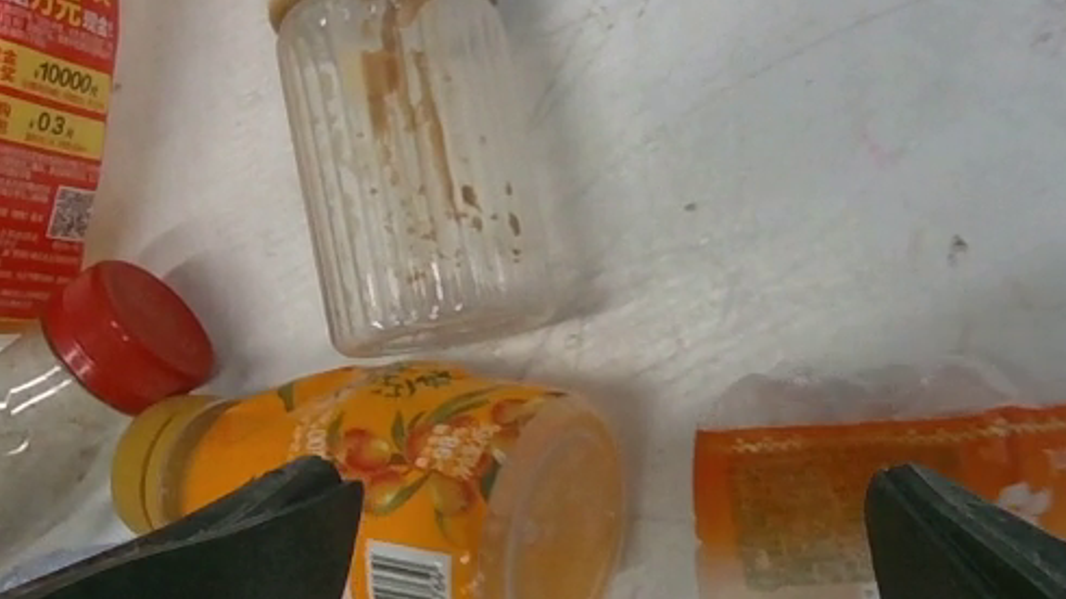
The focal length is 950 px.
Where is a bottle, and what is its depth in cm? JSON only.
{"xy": [407, 120], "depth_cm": 19.6}
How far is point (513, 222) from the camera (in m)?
0.205
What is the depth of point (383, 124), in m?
0.196
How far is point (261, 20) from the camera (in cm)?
25.9
